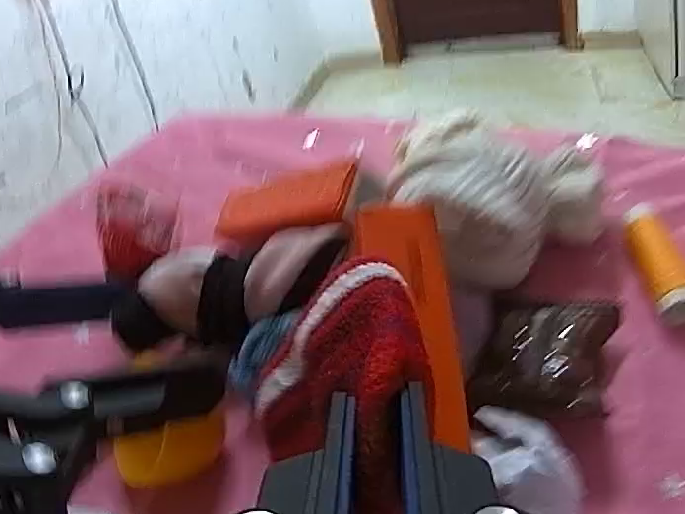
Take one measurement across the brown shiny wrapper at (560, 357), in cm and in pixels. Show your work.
Real span: about 4.1 cm
Endpoints: (483, 346), (606, 364)
Span in pixels = sqrt((606 - 483)^2 + (364 - 346)^2) = 124 px
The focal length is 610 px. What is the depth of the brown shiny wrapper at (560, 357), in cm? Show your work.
Distance = focal length * real span / span in pixels = 610 * 4.1 / 124 = 20.2 cm
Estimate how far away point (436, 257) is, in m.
0.17
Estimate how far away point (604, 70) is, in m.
2.25
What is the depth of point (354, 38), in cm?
269.7
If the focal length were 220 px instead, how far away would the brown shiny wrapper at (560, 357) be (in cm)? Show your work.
Distance = focal length * real span / span in pixels = 220 * 4.1 / 124 = 7.3 cm
